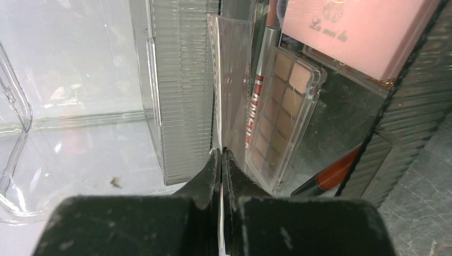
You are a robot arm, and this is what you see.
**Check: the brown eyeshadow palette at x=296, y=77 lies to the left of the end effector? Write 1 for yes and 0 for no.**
0

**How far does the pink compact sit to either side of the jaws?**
63 mm right

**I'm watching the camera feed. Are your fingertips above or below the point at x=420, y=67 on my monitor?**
below

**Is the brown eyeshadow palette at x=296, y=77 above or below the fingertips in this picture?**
above

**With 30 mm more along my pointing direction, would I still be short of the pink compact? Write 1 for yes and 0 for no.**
0

